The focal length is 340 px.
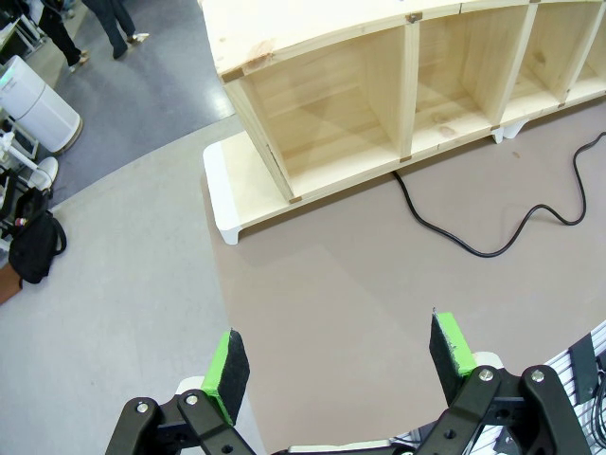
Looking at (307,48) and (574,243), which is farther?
(574,243)

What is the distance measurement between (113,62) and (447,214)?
3172 mm

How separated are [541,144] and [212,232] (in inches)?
26.46

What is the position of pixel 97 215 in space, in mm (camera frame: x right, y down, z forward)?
(-1224, -101, 1788)

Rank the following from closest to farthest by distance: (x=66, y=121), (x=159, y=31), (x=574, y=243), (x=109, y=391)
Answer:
(x=574, y=243), (x=109, y=391), (x=66, y=121), (x=159, y=31)

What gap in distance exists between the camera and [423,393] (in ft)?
1.494

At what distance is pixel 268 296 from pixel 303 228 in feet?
0.425

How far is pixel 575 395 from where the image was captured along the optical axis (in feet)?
1.582

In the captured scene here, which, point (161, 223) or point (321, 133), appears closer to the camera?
point (321, 133)

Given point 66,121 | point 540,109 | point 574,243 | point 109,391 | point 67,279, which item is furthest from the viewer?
point 66,121

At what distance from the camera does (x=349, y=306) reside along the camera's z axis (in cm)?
52.9

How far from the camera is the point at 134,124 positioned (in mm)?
2059

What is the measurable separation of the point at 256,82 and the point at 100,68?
2975 mm

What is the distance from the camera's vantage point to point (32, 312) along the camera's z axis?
1.653 meters

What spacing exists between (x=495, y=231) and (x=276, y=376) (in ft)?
1.427

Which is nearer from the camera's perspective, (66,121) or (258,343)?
(258,343)

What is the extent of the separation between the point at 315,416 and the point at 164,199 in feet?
4.974

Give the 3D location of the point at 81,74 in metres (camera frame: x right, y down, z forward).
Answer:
(-2.166, -1.549, 2.615)

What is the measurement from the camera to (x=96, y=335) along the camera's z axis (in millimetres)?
1500

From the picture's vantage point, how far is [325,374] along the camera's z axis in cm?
49.7

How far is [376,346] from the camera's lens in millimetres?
497

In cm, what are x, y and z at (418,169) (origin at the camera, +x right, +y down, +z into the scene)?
(20.9, -11.4, 58.8)

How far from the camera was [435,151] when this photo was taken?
21.14 inches
